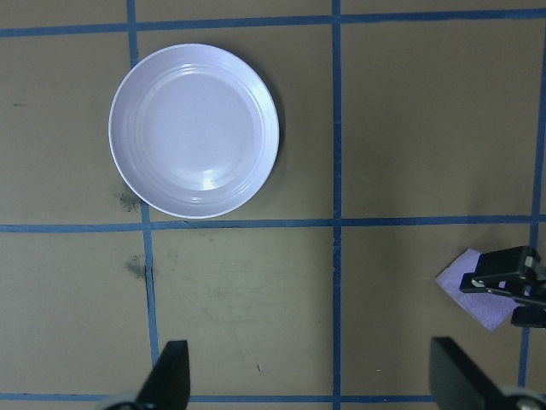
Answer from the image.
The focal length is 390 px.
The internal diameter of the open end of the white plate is 0.19m.
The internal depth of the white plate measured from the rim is 0.02m.
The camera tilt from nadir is 9°.
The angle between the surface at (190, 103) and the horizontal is 3°.
